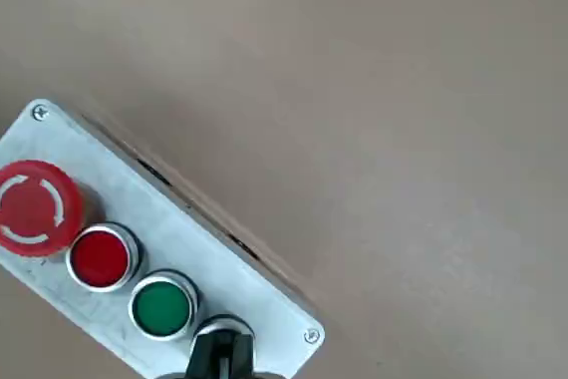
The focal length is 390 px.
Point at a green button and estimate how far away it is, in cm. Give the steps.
Location: (161, 304)
Endpoints: (133, 309), (188, 309)
Span in pixels = 188 - 133 = 55 px
True span ≈ 2.4 cm
Depth = focal length · true span / span in pixels = 390 · 2.4 / 55 = 17.0 cm
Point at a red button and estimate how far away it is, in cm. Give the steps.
Location: (33, 203)
Endpoints: (32, 161), (32, 255)
Span in pixels = 255 - 161 = 94 px
True span ≈ 3.8 cm
Depth = focal length · true span / span in pixels = 390 · 3.8 / 94 = 15.8 cm
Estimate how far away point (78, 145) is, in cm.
16.5
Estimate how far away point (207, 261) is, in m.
0.171
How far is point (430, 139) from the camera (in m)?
0.230
